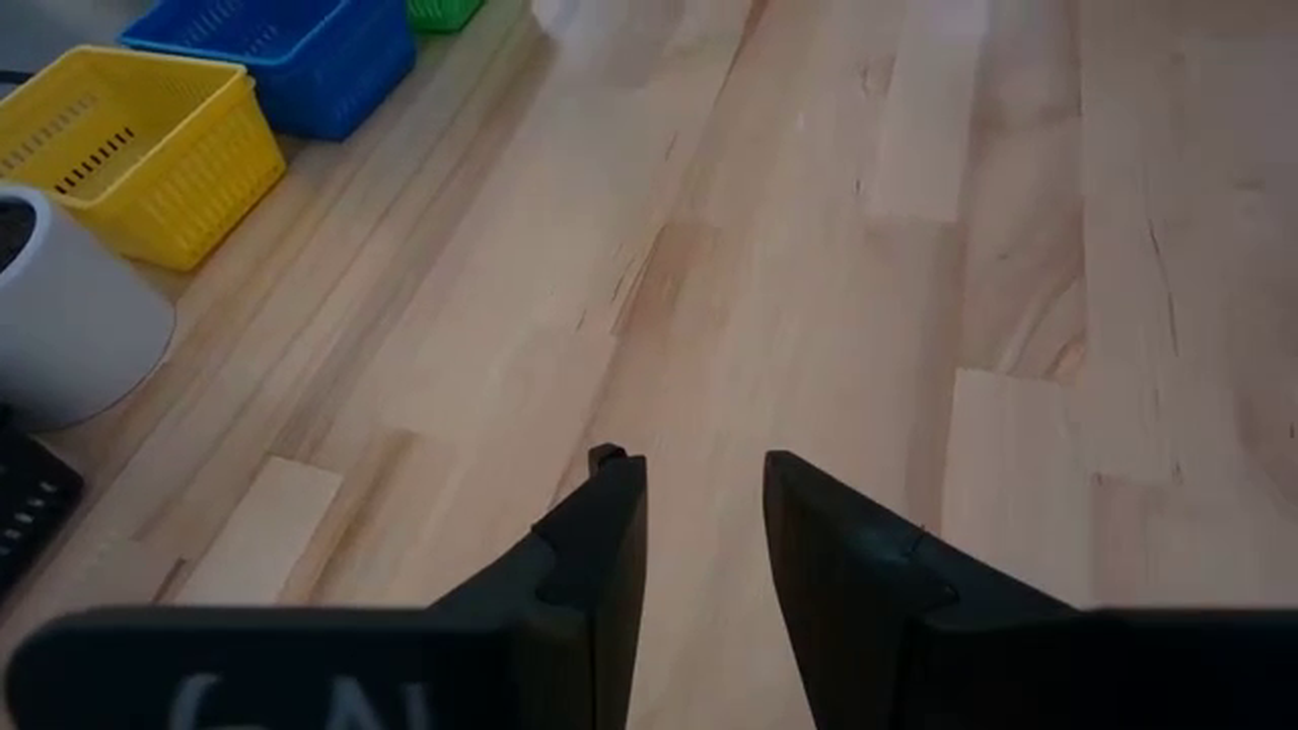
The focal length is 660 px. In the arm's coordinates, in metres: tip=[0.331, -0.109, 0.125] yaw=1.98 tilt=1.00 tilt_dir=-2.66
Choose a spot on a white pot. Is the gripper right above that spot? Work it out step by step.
White pot: pixel (88, 321)
Going straight down, the gripper lands at: (732, 674)
Gap right in the image ≈ -0.286 m
Gap up in the image ≈ 0.149 m
Image right, in the arm's axes = (cos(yaw), sin(yaw)) = (cos(1.98), sin(1.98)) = (-0.398, 0.917)
Image up, in the arm's axes = (-sin(yaw), cos(yaw)) = (-0.917, -0.398)
Move = gap right × image right + gap up × image up = -0.286 × (-0.398, 0.917) + 0.149 × (-0.917, -0.398) = (-0.023, -0.322) m
Target = tip + move = (0.331, -0.109) + (-0.023, -0.322) = (0.308, -0.431) m
Length of the move = √((-0.023)² + (-0.322)²) = 0.323 m
Lined up (within 0.02 m)? 0.323 ≥ 0.02, so no
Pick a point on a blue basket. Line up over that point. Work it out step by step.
Blue basket: pixel (327, 49)
Going straight down, the gripper lands at: (732, 674)
Gap right in the image ≈ -0.215 m
Gap up in the image ≈ 0.335 m
Image right, in the arm's axes = (cos(yaw), sin(yaw)) = (cos(1.98), sin(1.98)) = (-0.398, 0.917)
Image up, in the arm's axes = (-sin(yaw), cos(yaw)) = (-0.917, -0.398)
Move = gap right × image right + gap up × image up = -0.215 × (-0.398, 0.917) + 0.335 × (-0.917, -0.398) = (-0.222, -0.330) m
Target = tip + move = (0.331, -0.109) + (-0.222, -0.330) = (0.109, -0.439) m
Length of the move = √((-0.222)² + (-0.330)²) = 0.398 m
Lined up before the move (within 0.02 m)? 0.398 ≥ 0.02, so no
